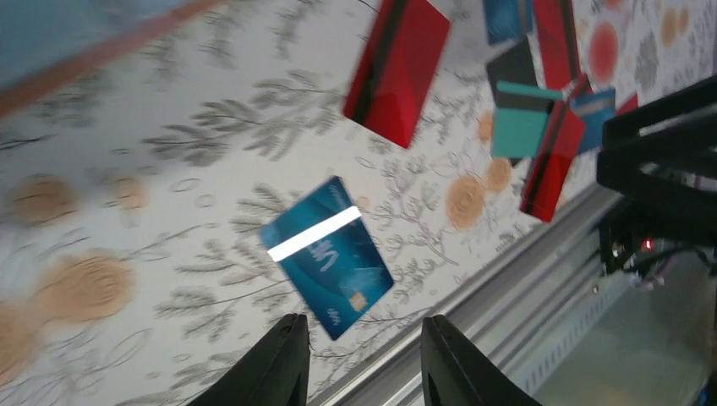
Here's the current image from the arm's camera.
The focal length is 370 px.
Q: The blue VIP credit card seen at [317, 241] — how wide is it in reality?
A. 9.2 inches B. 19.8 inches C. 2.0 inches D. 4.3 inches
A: C
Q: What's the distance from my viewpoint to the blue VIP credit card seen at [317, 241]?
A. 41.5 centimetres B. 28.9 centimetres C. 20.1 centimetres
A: C
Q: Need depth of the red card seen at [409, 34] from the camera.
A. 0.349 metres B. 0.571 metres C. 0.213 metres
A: C
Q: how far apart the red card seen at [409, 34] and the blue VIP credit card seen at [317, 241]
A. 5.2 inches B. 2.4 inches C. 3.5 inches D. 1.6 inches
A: A
